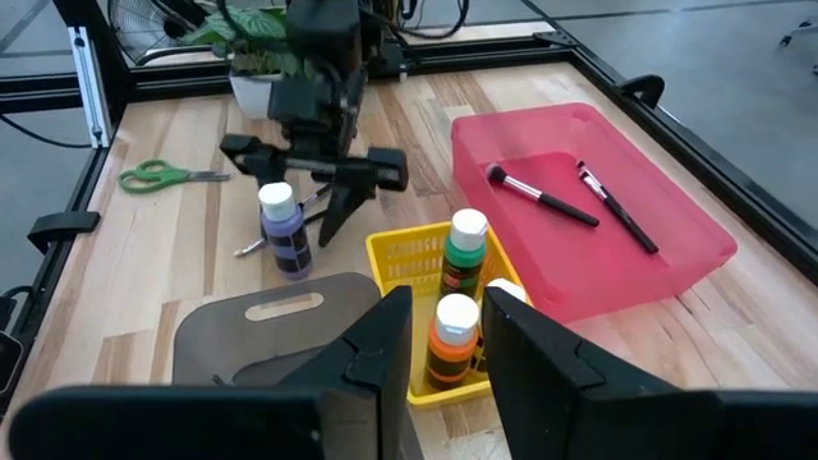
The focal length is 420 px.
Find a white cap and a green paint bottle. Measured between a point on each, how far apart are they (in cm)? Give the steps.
White cap: pixel (458, 313), depth: about 26.4 cm
Green paint bottle: pixel (464, 253), depth: about 32.8 cm
Difference across the image: about 3.7 cm
Depth difference = 32.8 - 26.4 = 6.4 cm
Distance = sqrt(difference across the image^2 + depth difference^2) = sqrt(3.7^2 + 6.4^2) = 7.4 cm
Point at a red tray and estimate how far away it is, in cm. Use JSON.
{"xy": [589, 272], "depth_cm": 42.0}
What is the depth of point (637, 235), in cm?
44.7
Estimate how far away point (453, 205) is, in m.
0.482
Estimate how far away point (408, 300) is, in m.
0.095
